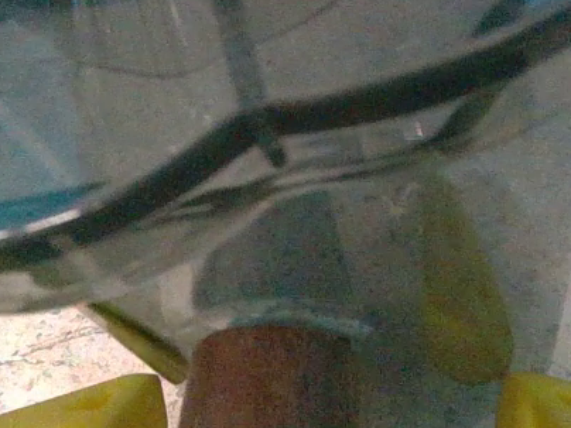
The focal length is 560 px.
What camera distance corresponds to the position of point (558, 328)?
0.113 meters

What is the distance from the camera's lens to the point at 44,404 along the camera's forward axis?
81mm

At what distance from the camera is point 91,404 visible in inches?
3.28

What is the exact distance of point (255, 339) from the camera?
49 millimetres

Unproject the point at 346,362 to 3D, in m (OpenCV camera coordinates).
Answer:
(0.006, 0.014, 0.052)

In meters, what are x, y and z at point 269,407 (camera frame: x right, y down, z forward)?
(-0.001, 0.015, 0.045)

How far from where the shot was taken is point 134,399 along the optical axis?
0.275ft

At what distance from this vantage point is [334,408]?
4.8 centimetres

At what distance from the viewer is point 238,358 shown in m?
0.048

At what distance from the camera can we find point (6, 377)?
15.3 centimetres

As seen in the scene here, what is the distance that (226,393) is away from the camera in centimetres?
4.6
